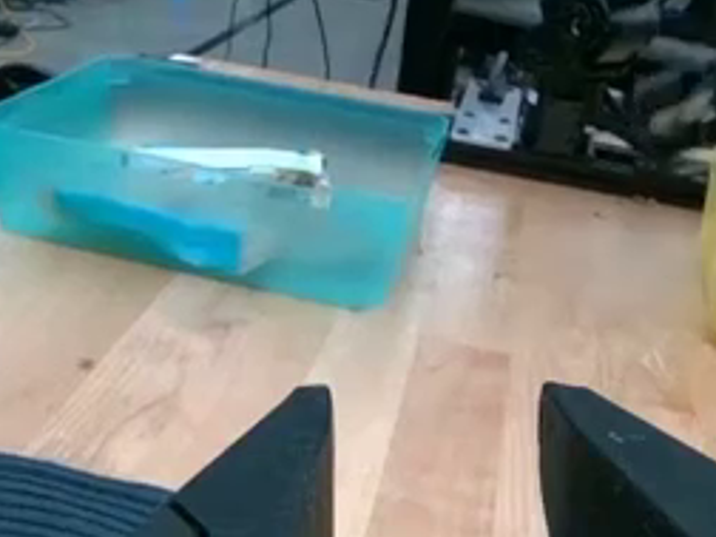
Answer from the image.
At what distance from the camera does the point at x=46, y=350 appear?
43.5cm
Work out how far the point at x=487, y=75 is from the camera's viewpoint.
89.0cm
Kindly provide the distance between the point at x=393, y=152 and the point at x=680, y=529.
60.5cm
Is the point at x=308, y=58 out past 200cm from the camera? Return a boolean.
true
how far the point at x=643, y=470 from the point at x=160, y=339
39.7cm
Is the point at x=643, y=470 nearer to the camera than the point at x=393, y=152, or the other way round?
the point at x=643, y=470
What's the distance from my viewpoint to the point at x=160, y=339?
45.8cm
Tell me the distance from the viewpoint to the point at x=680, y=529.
7.1cm
